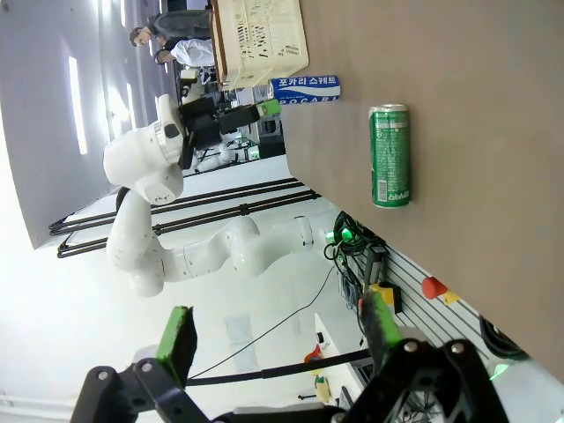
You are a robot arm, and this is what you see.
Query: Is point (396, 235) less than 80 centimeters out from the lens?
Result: yes
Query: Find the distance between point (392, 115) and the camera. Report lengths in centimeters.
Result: 37.3 centimeters
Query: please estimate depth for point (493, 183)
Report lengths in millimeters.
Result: 267 millimeters
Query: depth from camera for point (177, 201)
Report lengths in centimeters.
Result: 173.9 centimeters
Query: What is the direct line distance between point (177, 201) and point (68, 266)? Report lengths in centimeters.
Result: 93.1 centimeters
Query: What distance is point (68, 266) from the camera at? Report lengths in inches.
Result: 69.6 inches
